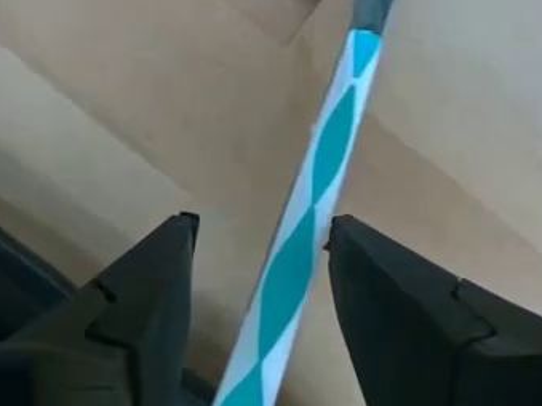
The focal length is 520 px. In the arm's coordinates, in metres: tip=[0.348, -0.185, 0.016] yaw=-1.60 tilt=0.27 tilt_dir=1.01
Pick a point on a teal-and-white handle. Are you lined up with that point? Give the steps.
Teal-and-white handle: at (309, 214)
Going straight down, the gripper lands at: (272, 243)
Gap right in the image: about 0.008 m
Gap up in the image: about 0.009 m
Image right, in the arm's axes = (cos(yaw), sin(yaw)) = (cos(-1.60), sin(-1.60)) = (-0.029, -1.000)
Image up, in the arm's axes = (-sin(yaw), cos(yaw)) = (1.000, -0.029)
Move = gap right * image right + gap up * image up = 0.008 * (-0.029, -1.000) + 0.009 * (1.000, -0.029) = (0.009, -0.008) m
New position = tip + move = (0.348, -0.185) + (0.009, -0.008) = (0.357, -0.193) m
Distance to move = sqrt(0.009^2 + (-0.008)^2) = 0.012 m
Lined up (within 0.02 m)? 0.012 < 0.02, so yes
